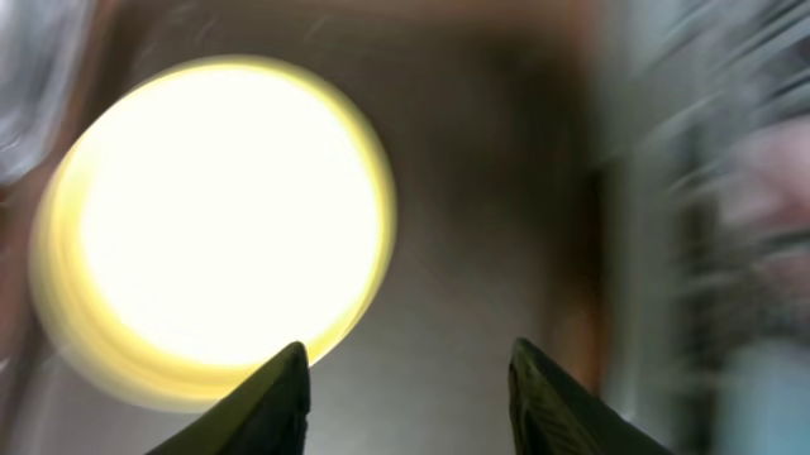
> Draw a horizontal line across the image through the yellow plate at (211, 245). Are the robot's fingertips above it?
no
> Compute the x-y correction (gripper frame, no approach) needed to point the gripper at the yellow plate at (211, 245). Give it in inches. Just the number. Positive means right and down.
(-4.4, 1.6)
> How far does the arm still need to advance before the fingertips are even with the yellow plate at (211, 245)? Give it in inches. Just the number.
5.6
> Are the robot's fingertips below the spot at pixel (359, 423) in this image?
no
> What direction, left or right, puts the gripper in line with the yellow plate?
left
